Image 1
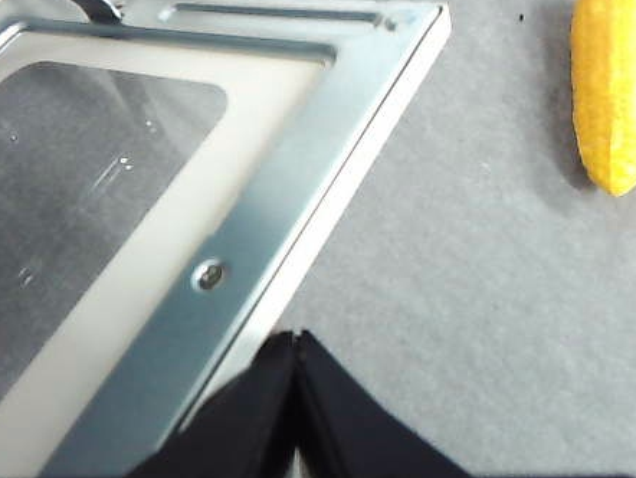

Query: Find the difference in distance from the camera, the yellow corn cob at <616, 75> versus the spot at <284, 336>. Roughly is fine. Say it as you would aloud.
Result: twenty centimetres
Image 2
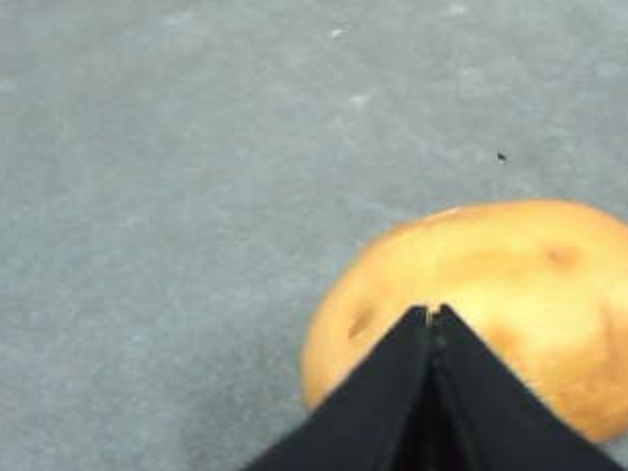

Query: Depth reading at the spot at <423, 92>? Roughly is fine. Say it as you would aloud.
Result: thirty-six centimetres
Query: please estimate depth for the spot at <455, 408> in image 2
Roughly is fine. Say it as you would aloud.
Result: ten centimetres
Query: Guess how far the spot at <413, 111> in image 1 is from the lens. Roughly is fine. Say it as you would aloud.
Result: thirty-two centimetres
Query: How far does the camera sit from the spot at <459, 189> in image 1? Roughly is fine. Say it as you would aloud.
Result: thirty-two centimetres
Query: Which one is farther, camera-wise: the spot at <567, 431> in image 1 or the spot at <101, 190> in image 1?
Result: the spot at <567, 431> in image 1
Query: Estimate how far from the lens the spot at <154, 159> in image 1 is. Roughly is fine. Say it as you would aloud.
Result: twenty-five centimetres
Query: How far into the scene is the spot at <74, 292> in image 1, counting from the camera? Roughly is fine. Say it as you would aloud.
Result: twenty-four centimetres
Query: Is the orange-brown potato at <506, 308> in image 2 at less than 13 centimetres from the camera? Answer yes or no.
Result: no
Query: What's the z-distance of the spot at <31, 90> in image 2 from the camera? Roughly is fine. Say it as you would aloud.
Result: forty centimetres
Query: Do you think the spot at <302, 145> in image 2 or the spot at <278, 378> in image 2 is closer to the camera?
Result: the spot at <278, 378> in image 2
